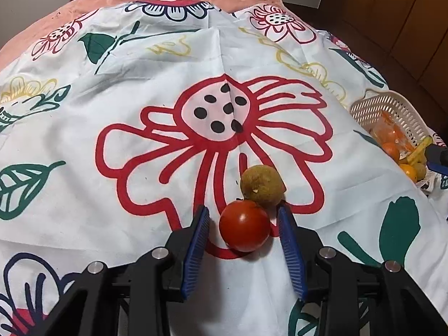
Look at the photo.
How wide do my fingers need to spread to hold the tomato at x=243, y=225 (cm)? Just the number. 2.8
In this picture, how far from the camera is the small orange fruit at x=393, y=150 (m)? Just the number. 0.269
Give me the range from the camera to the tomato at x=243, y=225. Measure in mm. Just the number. 111
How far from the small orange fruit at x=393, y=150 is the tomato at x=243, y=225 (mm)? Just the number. 273
